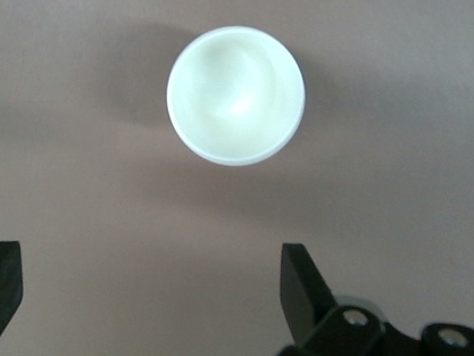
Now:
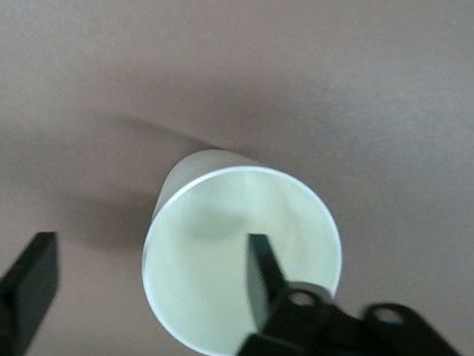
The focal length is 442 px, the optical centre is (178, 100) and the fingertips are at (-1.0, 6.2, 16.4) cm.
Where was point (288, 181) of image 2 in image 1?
[268, 41]
